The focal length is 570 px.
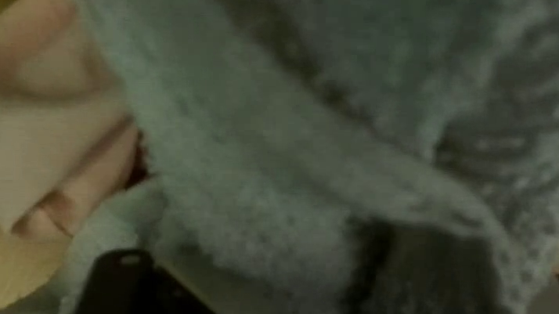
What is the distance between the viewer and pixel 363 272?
100 millimetres

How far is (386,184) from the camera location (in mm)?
92

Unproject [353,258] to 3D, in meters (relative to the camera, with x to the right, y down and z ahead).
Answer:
(0.013, 0.018, 0.100)

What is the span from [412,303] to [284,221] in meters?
0.025

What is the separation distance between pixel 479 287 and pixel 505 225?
0.011 meters

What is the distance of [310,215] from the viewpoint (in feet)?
0.322

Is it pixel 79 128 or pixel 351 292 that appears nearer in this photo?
pixel 351 292

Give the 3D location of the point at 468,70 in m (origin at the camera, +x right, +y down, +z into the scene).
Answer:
(0.029, -0.013, 0.090)

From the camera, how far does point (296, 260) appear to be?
4.01 inches

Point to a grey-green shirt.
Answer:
[345,68]

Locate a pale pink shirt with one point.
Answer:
(33, 115)

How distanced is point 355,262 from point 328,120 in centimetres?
2.5

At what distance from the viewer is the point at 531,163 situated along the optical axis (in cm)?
9.0

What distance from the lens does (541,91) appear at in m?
0.088

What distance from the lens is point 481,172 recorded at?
3.59 inches

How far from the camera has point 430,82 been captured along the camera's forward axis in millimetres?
92

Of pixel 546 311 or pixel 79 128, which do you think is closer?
pixel 546 311

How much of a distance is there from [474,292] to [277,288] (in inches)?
1.33

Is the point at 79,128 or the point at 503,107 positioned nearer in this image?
the point at 503,107
